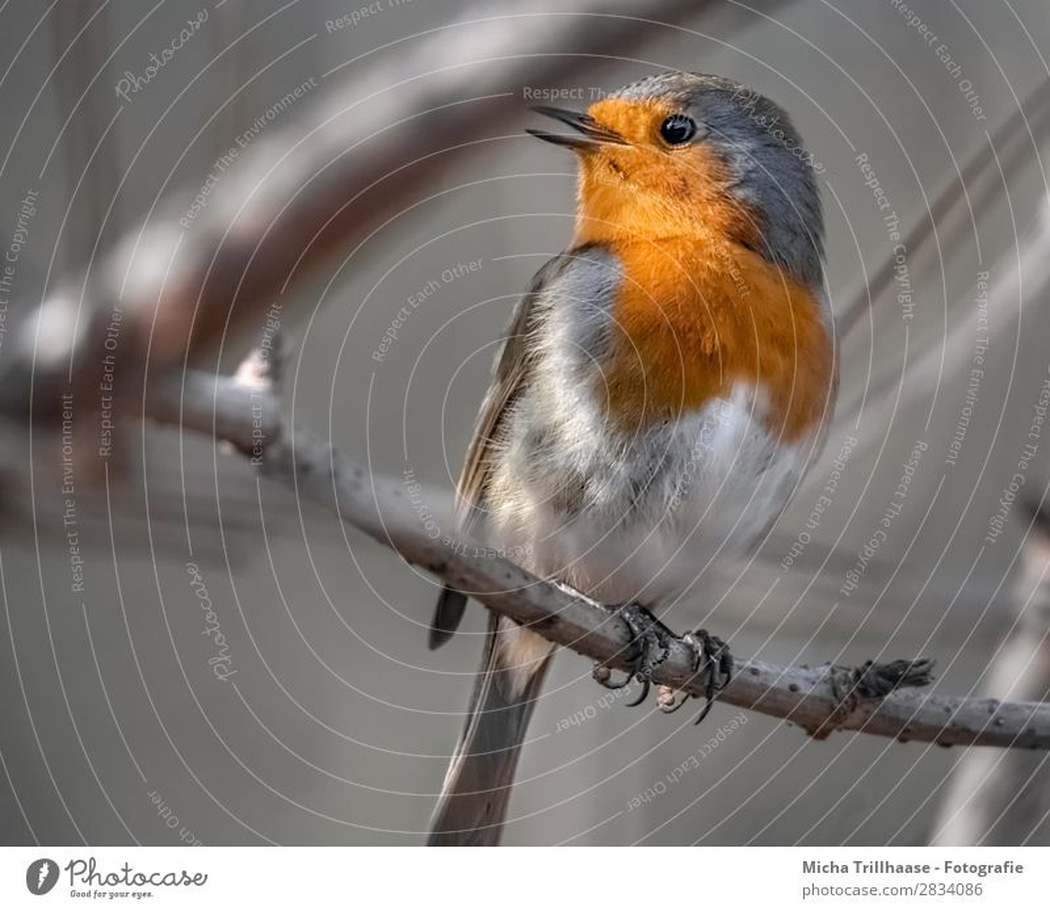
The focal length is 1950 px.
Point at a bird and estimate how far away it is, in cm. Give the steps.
Location: (643, 393)
Opposite edges: (481, 844), (748, 88)
Size in the image = √((748 - 481)² + (844 - 88)²) = 802 px
Actual size ≈ 13.3 cm
Distance = focal length · actual size / size in the image = 1950 · 13.3 / 802 = 32.3 cm
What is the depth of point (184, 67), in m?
0.306
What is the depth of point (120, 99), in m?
0.302
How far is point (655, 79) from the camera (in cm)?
32.2
